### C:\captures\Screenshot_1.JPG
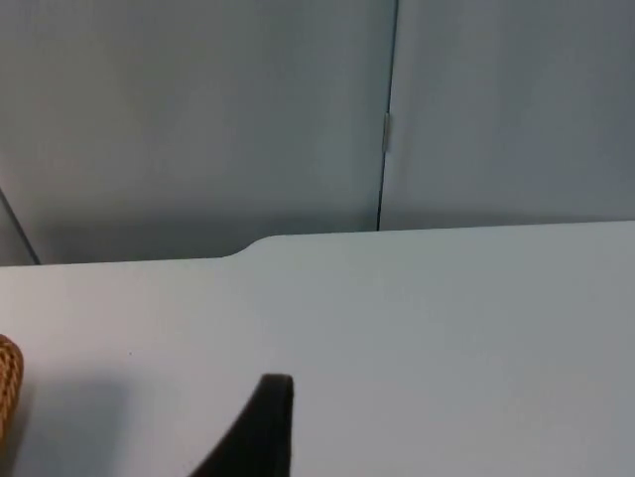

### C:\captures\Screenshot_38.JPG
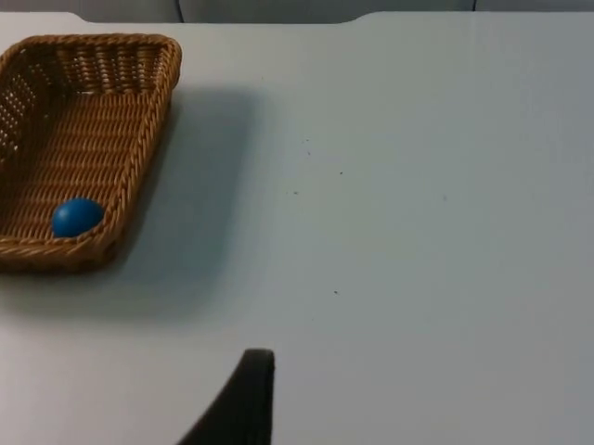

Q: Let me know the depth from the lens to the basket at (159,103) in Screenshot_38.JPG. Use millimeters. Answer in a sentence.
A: I'd say 552 mm.
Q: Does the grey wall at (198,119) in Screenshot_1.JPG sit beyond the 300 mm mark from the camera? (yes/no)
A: yes
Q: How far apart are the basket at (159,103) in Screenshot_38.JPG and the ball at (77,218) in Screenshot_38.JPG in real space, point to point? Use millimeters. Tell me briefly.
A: Roughly 146 mm in a straight line.
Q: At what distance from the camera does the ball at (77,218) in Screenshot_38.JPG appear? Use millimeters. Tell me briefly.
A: Somewhere near 477 mm.
